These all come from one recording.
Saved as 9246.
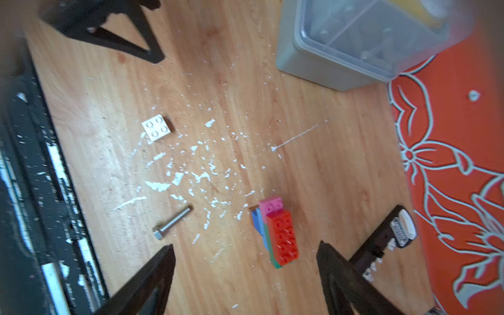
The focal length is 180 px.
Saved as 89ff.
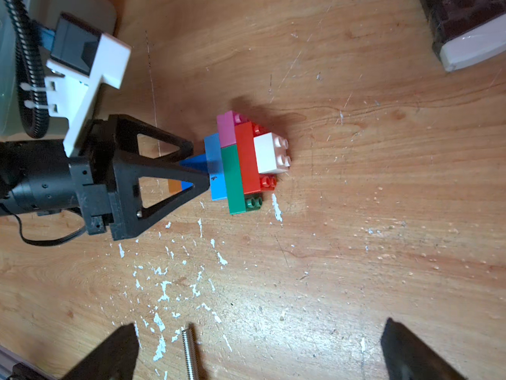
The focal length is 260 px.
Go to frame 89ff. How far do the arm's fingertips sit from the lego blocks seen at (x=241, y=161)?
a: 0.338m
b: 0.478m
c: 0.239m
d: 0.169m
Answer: d
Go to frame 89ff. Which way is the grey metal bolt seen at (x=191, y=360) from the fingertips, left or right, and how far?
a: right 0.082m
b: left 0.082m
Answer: b
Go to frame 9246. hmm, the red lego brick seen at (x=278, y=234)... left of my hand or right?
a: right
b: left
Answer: a
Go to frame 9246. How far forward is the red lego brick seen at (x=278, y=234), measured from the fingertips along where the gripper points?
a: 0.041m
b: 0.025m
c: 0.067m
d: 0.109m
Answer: d
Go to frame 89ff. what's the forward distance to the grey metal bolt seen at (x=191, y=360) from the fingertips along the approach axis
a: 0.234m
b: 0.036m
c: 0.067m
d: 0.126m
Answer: d
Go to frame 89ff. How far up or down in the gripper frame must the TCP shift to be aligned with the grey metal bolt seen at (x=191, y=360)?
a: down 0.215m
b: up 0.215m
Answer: a
